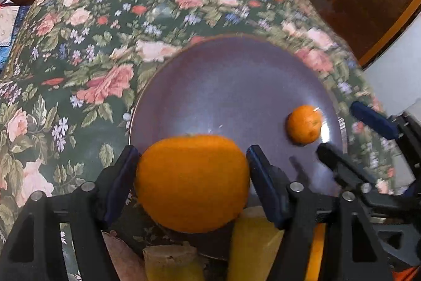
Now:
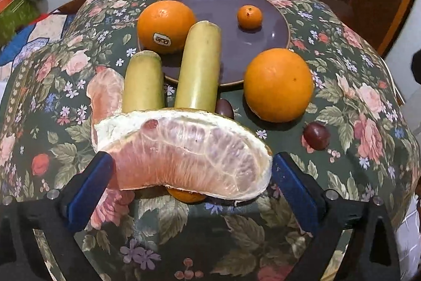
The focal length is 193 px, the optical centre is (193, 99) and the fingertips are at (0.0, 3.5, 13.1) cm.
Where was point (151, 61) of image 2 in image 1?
[187, 277]
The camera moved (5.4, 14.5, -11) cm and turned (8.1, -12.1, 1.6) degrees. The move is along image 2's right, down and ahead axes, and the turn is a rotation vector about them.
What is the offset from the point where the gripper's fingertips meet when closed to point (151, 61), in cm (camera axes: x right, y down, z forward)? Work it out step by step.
In image 1: (187, 277)
Lens distortion: too large to triangulate
Depth by eye ≈ 17.0 cm
Right of the camera = (x - centre x) × depth / focal length = (151 - 193) × 17.0 / 193 = -3.7 cm
Down from the camera = (y - centre y) × depth / focal length = (61 - 99) × 17.0 / 193 = -3.3 cm
From the fingertips = (right, down, depth) - fingertips = (-3.7, -3.3, 17.0) - (0.0, 3.5, 13.1) = (-3.7, -6.8, 3.9) cm
Between the fingers? no
